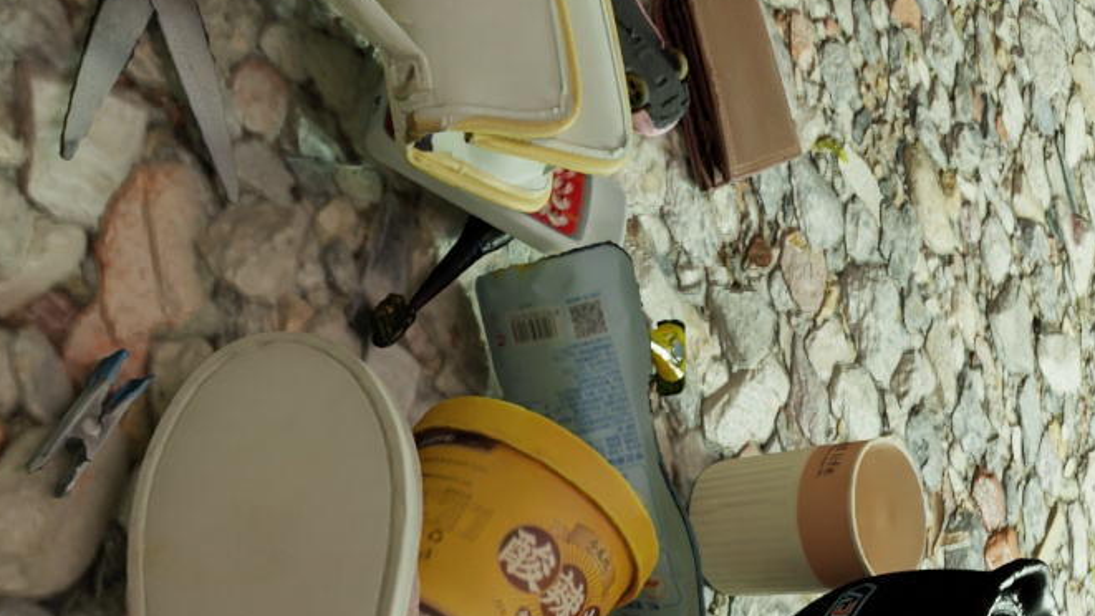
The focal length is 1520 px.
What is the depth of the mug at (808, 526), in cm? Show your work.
Opposite edges: (694, 537), (927, 502)
Real size ≈ 13.1 cm
Apparent size = √((927 − 694)² + (537 − 502)²) = 236 px
Distance from the camera = focal length × real size / apparent size = 1520 × 13.1 / 236 = 84.4 cm
